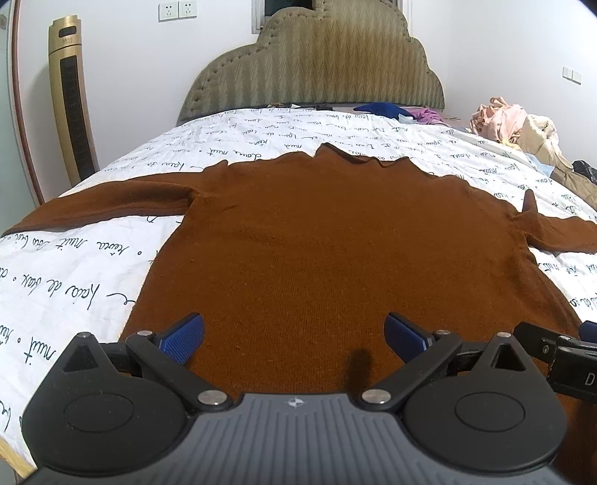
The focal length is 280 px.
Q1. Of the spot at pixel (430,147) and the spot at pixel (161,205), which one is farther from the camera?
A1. The spot at pixel (430,147).

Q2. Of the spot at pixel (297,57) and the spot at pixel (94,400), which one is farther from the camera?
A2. The spot at pixel (297,57).

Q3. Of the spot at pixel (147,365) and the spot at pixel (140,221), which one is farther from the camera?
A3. The spot at pixel (140,221).

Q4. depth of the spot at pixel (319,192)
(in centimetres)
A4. About 34.4 cm.

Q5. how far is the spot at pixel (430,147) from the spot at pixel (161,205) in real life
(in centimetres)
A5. About 58.4 cm.

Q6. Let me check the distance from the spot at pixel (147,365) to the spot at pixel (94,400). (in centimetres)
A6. About 2.4 cm.

